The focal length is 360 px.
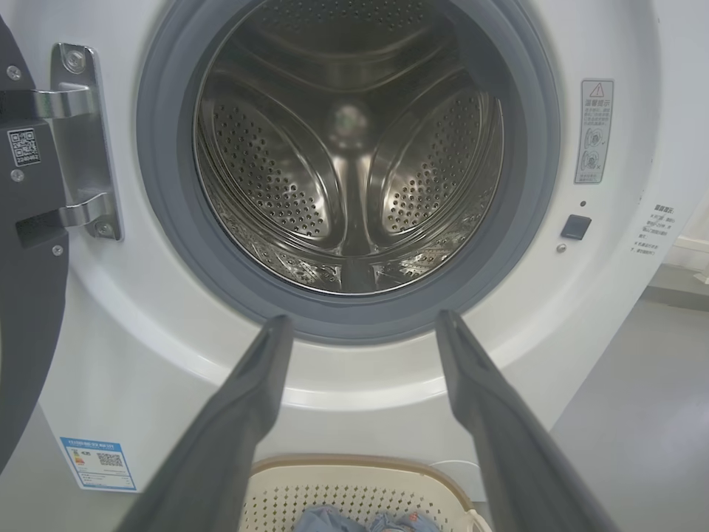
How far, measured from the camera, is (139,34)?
0.23 metres

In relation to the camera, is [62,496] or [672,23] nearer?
[672,23]

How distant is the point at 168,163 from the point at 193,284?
10.7 centimetres

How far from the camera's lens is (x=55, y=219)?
0.805 feet

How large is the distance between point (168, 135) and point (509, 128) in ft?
0.84

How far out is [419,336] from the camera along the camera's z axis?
374 mm

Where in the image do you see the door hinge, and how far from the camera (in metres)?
(79, 140), 0.244 metres

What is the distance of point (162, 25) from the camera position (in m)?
0.23

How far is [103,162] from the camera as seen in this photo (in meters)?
0.26

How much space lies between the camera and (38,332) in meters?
0.24

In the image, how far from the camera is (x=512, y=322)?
363mm

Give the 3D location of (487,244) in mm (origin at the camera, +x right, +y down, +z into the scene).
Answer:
(123, -20, 328)

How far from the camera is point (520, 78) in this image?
0.791ft

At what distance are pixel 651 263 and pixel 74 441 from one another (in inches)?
24.63

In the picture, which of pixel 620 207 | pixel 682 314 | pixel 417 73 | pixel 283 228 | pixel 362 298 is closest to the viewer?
pixel 620 207

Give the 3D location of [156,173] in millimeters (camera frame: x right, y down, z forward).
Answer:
(-145, -68, 270)

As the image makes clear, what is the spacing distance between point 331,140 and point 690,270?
4.796 ft

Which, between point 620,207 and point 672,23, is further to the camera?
point 620,207
